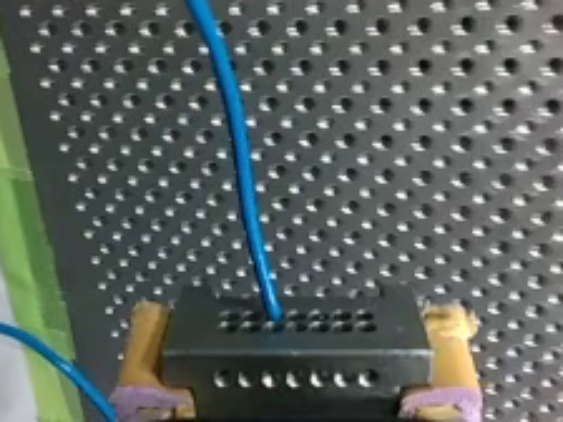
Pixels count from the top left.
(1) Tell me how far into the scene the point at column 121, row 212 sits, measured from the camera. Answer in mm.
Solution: 464
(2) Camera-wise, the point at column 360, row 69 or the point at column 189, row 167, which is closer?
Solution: point at column 360, row 69
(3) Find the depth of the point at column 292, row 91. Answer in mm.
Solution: 393
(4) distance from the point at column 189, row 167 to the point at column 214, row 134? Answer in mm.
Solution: 28
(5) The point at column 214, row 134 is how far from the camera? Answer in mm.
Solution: 418
